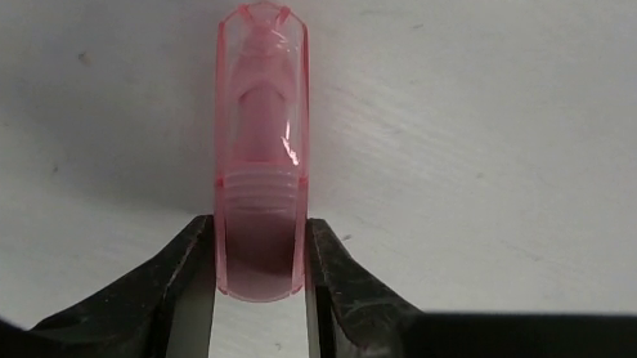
Physically, the pastel pink highlighter is about 8.3 cm in length.
From the viewpoint of this photo, the pastel pink highlighter is 12.1 cm away.
From the image, the width of the pastel pink highlighter is estimated at 2.4 cm.
